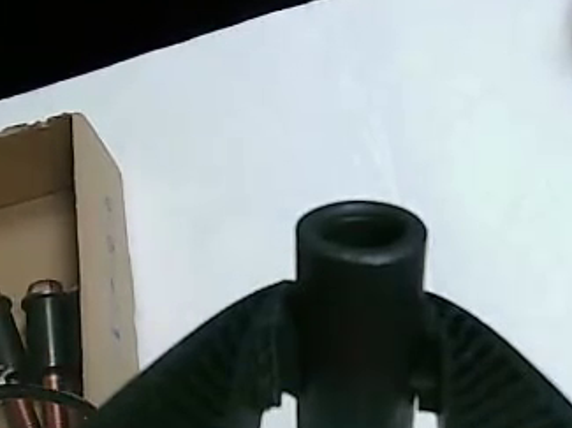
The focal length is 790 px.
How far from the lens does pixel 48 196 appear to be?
424 millimetres

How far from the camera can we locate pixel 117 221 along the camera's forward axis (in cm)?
38.7

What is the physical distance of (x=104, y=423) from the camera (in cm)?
10.6

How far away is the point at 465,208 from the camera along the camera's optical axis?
0.367 metres

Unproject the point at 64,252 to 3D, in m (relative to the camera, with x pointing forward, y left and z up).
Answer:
(0.404, 0.107, -0.019)

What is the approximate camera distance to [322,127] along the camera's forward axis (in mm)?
411

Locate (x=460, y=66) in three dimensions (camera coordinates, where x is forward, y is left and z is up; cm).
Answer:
(41.1, -9.2, 7.8)

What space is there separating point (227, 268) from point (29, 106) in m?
0.165

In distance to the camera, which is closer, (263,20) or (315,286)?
(315,286)

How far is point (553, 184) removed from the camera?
362mm

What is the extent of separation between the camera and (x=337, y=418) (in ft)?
0.459

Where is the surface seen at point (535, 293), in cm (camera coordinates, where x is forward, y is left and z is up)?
(33.7, -10.9, -3.5)

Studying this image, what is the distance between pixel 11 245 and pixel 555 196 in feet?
0.874

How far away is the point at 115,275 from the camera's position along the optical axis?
1.179 feet

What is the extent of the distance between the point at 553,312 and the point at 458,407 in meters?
0.240

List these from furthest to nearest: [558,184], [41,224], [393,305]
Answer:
[41,224] → [558,184] → [393,305]

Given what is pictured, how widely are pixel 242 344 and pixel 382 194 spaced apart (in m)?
0.262

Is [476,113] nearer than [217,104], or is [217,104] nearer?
[476,113]

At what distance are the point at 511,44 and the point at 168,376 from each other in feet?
1.122

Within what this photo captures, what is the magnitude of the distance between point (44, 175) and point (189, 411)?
323 mm

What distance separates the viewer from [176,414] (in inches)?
4.23

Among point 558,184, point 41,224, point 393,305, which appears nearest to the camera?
point 393,305

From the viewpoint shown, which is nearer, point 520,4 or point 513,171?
point 513,171
